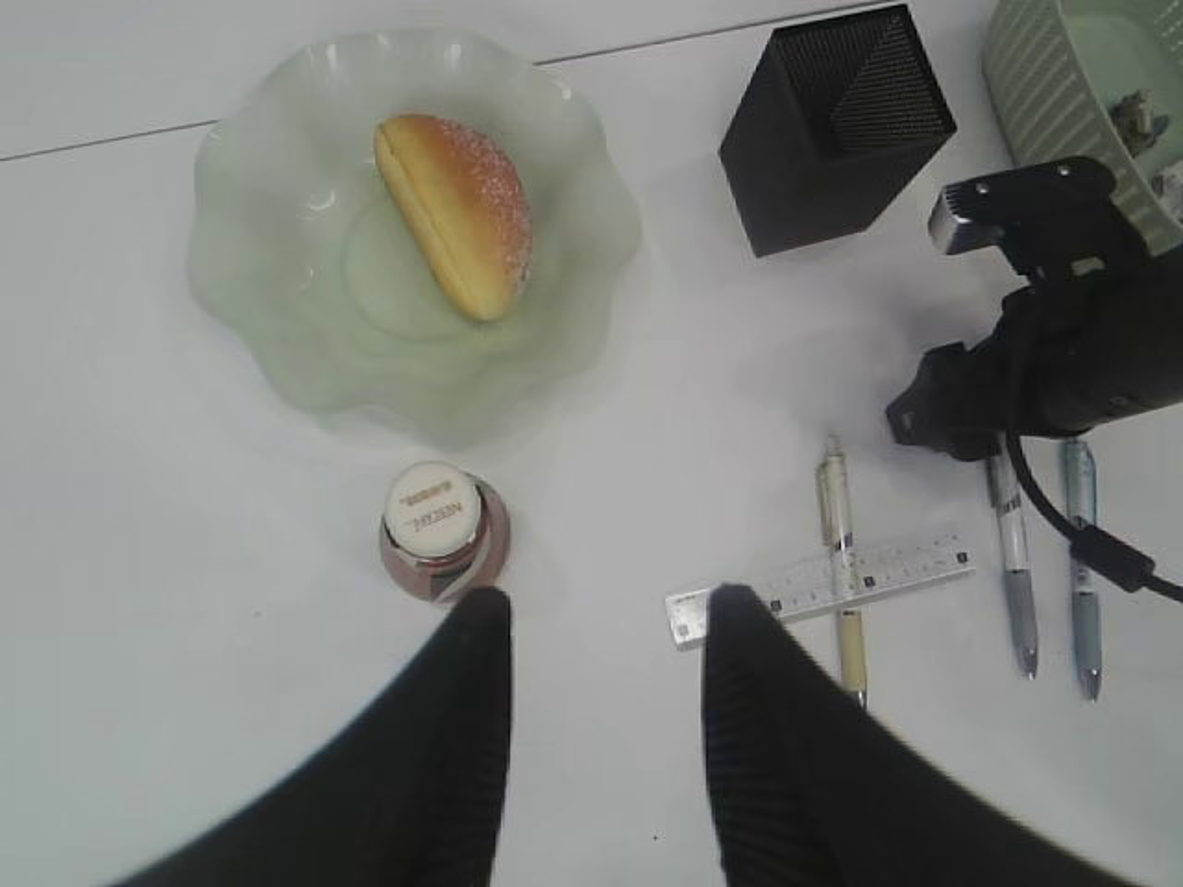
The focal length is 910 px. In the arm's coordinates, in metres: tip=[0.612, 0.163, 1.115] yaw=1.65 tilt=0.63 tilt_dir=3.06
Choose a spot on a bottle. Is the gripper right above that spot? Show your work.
Bottle: pixel (440, 527)
Going straight down, the gripper lands at: (523, 645)
Offset right in the picture ~ -0.034 m
Offset up in the picture ~ 0.039 m
Picture right, in the arm's axes = (cos(yaw), sin(yaw)) = (cos(1.65), sin(1.65)) = (-0.079, 0.997)
Picture up, in the arm's axes = (-sin(yaw), cos(yaw)) = (-0.997, -0.079)
Move = offset right * picture right + offset up * picture up = -0.034 * (-0.079, 0.997) + 0.039 * (-0.997, -0.079) = (-0.036, -0.037) m
New position = tip + move = (0.612, 0.163) + (-0.036, -0.037) = (0.576, 0.126) m
Length of the move = sqrt((-0.036)**2 + (-0.037)**2) = 0.052 m
Lined up (within 0.02 m)? 0.052 >= 0.02, so no
